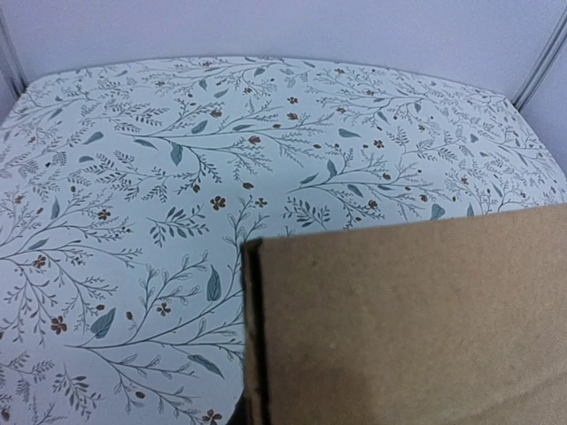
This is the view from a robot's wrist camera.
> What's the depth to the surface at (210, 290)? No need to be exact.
Depth: 10 inches.
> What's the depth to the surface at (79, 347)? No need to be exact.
Depth: 8 inches.
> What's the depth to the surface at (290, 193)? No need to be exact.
Depth: 13 inches.
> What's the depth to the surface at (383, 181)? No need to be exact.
Depth: 14 inches.
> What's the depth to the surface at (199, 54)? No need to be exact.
Depth: 19 inches.
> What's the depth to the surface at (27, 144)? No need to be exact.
Depth: 13 inches.
